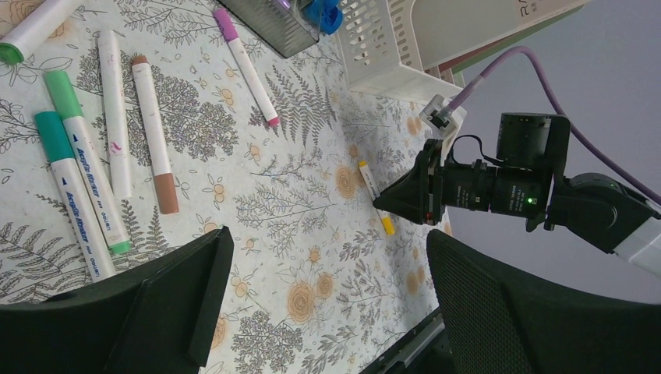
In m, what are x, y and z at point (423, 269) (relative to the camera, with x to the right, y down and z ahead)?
(0.162, 0.141, 0.594)

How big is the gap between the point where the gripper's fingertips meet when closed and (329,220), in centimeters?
26.4

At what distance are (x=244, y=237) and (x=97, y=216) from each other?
12.1 cm

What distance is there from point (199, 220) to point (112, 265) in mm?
74

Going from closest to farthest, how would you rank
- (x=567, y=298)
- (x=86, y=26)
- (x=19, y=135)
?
(x=567, y=298)
(x=19, y=135)
(x=86, y=26)

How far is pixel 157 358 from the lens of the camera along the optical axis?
0.284 ft

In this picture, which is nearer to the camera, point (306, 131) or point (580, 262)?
point (306, 131)

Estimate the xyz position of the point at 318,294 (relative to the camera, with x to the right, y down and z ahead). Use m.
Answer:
(-0.015, 0.116, 0.374)

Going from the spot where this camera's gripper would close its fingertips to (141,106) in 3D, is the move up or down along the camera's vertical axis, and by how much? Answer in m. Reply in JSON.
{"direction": "up", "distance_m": 0.083}

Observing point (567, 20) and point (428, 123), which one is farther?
point (567, 20)

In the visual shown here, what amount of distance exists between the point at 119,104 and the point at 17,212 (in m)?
0.09

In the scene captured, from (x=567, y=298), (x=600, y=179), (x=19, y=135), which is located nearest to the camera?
(x=567, y=298)

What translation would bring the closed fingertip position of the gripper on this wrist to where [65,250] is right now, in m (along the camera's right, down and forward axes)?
(-0.162, 0.018, 0.055)

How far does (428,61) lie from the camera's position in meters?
0.54

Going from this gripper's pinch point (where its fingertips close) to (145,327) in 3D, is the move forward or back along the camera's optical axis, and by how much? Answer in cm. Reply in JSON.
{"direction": "back", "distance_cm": 6.8}

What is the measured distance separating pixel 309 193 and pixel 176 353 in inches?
11.84

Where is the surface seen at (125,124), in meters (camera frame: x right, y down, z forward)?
(-0.148, -0.047, 0.238)

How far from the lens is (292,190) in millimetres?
373

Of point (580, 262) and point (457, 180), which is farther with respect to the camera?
point (580, 262)

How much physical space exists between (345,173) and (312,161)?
0.07 metres

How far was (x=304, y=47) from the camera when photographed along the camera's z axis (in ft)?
1.24

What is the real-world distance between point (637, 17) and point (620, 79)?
105mm

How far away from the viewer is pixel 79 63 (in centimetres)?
22.9

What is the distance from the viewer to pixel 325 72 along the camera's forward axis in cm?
46.6

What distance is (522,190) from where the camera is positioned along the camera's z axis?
1.225 ft

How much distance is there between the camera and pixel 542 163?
0.36 metres

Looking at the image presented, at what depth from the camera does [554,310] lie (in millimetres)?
63
